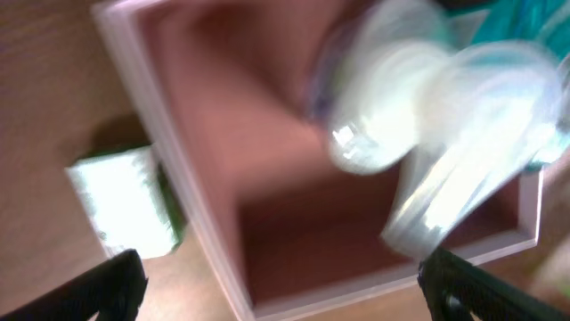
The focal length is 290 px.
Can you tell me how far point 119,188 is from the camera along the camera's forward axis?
212mm

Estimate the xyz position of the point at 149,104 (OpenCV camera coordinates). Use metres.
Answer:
(-0.066, -0.027, 0.138)

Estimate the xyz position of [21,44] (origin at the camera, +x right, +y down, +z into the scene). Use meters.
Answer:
(-0.186, -0.082, 0.202)

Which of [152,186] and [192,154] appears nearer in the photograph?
[192,154]

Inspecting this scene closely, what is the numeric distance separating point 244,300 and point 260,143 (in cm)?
11.7

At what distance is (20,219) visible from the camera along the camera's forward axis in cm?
24.5

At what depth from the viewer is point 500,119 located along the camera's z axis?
0.228 feet

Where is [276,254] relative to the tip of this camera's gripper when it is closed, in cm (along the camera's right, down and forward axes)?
(-0.7, 4.2, 13.9)

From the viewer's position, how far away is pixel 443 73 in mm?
85

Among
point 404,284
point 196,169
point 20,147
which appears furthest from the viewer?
point 20,147

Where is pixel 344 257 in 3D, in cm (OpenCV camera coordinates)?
(4.2, 7.0, 21.2)

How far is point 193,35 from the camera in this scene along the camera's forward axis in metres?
0.206

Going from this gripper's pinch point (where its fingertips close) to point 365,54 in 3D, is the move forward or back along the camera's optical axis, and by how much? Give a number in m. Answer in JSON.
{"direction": "forward", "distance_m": 0.026}

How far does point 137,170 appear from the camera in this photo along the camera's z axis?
0.209 m

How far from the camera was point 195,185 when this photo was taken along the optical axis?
156 millimetres

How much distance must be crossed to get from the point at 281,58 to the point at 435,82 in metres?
0.149

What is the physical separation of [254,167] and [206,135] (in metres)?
0.047

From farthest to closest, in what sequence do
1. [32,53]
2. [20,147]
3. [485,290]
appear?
[20,147] → [32,53] → [485,290]

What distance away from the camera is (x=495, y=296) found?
63 mm

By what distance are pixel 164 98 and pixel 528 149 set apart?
0.142 m

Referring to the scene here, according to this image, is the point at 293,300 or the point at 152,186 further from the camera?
the point at 152,186

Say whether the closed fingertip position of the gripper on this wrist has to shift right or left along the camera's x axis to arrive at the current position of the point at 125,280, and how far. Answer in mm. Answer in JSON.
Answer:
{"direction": "left", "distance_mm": 47}

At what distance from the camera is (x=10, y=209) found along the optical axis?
9.48 inches

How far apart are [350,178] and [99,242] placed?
0.232m

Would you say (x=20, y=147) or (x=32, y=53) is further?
(x=20, y=147)

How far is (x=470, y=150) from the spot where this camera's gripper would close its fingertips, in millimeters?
65

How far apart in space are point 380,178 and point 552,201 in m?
0.185
